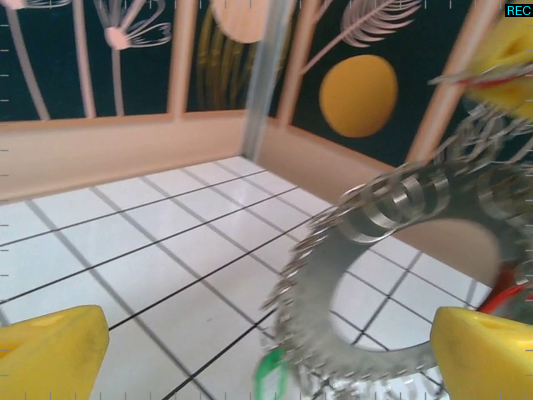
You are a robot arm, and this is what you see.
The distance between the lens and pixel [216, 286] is 44 cm.
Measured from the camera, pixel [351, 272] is 53 cm away.
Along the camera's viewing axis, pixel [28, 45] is 47 cm out.
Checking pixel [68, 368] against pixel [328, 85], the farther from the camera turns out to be pixel [328, 85].
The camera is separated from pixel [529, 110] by 12 cm.
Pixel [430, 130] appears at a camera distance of 66 cm.
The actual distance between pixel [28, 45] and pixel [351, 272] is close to 59 cm.
